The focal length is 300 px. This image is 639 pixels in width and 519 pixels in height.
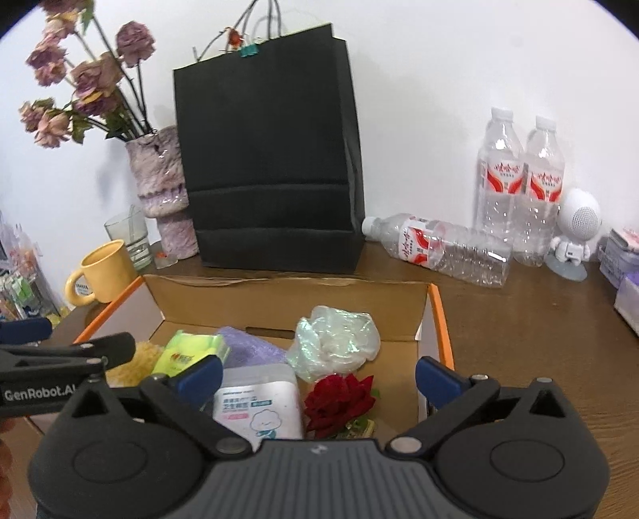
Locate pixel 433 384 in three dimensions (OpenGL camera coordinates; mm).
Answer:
(48, -40, -114)

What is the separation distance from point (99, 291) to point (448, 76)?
64.7 cm

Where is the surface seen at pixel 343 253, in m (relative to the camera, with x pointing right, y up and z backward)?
(0.031, 0.046, -0.397)

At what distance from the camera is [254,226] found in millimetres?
416

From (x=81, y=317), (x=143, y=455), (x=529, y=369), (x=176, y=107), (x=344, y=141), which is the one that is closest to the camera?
(x=143, y=455)

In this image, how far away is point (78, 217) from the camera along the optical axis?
0.739 m

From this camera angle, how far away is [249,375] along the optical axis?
0.215 metres

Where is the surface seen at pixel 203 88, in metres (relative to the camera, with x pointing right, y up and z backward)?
(-0.163, 0.279, -0.322)

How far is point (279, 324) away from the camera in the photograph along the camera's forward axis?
1.024ft

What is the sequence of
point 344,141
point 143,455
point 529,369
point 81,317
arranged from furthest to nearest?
1. point 81,317
2. point 344,141
3. point 529,369
4. point 143,455

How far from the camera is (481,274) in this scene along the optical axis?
13.57 inches

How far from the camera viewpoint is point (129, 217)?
0.461m

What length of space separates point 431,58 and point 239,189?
0.342 metres

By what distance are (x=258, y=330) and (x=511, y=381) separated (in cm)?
27.0

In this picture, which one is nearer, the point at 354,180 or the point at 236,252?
the point at 354,180

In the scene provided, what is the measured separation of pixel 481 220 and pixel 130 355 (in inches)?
17.81

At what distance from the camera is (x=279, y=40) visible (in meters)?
0.266

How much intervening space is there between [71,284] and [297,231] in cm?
39.7

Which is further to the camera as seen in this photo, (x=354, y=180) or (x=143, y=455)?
(x=354, y=180)

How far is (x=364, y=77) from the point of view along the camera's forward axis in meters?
0.353

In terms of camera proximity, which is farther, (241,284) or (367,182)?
(367,182)

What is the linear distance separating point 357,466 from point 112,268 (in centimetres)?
50.5

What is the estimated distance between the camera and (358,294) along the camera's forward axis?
0.881 ft
